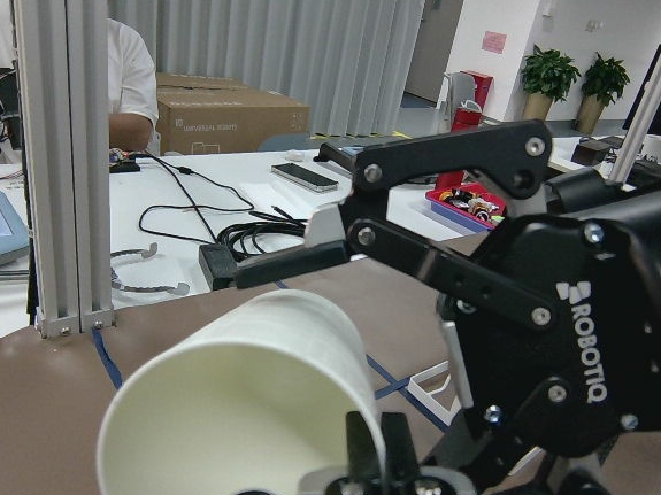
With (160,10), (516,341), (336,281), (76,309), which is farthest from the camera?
(160,10)

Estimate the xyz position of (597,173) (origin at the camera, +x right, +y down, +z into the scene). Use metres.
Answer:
(0.091, -0.025, 0.179)

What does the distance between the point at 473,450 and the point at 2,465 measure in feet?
1.253

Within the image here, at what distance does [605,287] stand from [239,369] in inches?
5.32

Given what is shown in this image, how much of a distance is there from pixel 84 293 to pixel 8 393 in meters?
0.108

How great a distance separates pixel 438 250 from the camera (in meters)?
0.162

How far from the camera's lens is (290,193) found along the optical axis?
1.209 metres

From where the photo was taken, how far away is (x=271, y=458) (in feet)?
0.685

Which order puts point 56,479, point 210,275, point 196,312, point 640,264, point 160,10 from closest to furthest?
point 640,264
point 56,479
point 196,312
point 210,275
point 160,10

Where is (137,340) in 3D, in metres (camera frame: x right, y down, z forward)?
(-0.199, 0.096, 0.554)

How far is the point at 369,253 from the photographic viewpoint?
0.166 m

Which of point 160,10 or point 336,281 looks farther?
point 160,10

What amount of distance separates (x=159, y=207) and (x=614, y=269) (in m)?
0.975

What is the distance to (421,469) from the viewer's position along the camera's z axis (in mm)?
124

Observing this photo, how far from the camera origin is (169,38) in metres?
3.438

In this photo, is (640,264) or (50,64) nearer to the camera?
(640,264)

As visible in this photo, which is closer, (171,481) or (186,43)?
(171,481)

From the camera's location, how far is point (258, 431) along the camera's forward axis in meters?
0.212

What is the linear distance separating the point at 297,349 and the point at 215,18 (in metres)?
3.786

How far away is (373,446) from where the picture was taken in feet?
0.441

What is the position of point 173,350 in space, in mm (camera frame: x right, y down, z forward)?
(-50, 33, 169)

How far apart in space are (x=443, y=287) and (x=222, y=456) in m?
0.110

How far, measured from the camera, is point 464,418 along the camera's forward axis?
0.175 m
